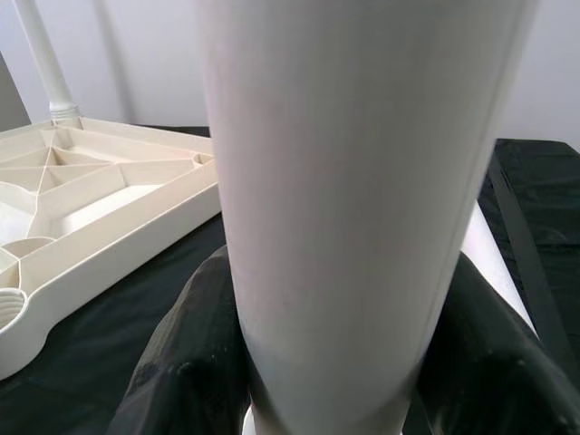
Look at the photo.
Is the point at <178, 231> farther from the camera than the leg at <354, 181>, or is it the other way around?
the point at <178, 231>
How far does the point at <106, 249> lie from the point of view of this shot? Measure in cm.
about 29.4 centimeters
The point at <140, 218> — depth? Measure in cm.
about 36.8 centimeters
which one is more distant the point at <356, 383> or the point at <537, 183>
the point at <537, 183>
What is the distance between the point at <537, 183> and the leg at <354, 181>, measured point to point? Measure in cm.
about 47.1 centimeters
Measure the point at <178, 231> to the point at <71, 421>, straight line. Measure in cm.
about 18.6 centimeters
does the point at <71, 421> sit further than 12 centimeters away from the lens
True or false?
true
